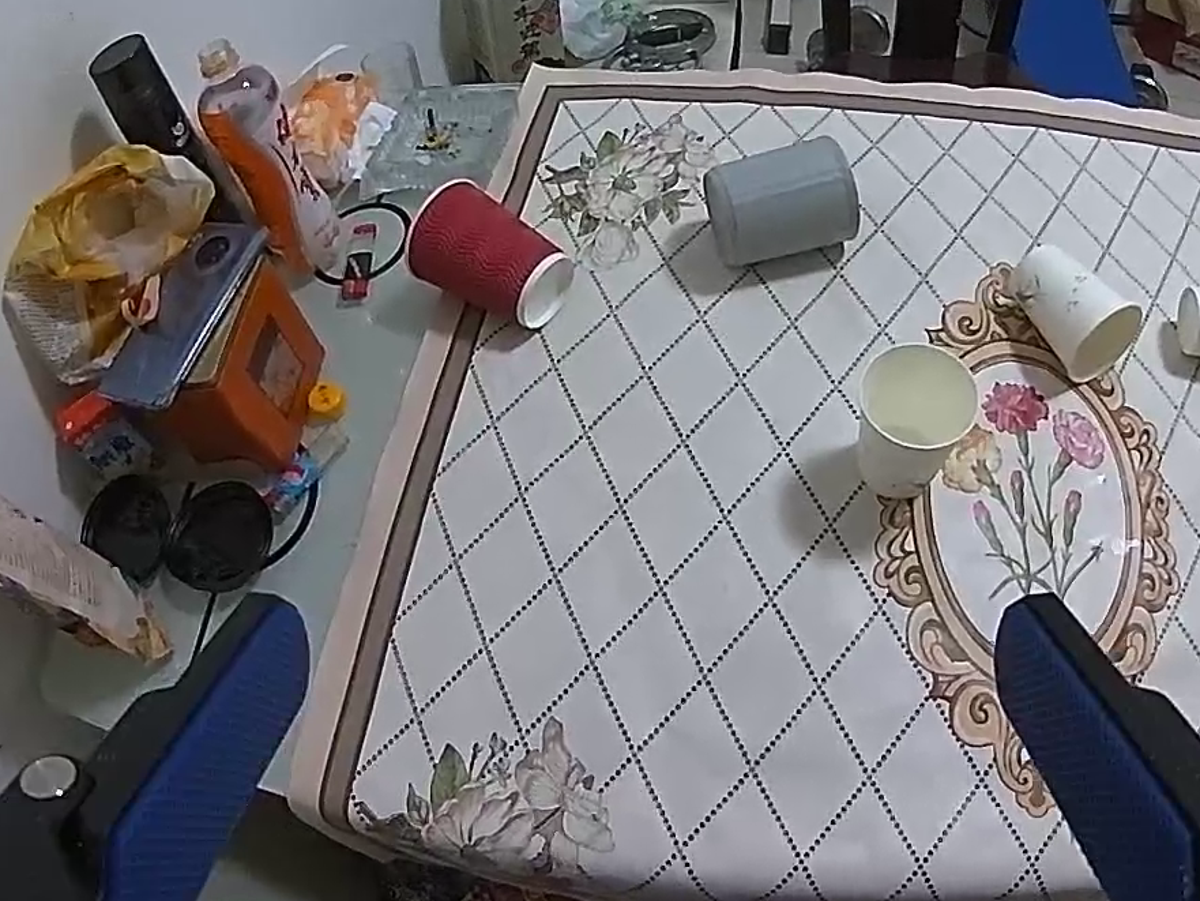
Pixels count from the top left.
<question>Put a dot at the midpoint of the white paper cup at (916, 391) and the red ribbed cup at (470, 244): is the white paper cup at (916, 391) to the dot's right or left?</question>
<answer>right</answer>
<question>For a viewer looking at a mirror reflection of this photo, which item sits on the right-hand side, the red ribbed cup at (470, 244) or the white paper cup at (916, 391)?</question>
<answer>the red ribbed cup</answer>
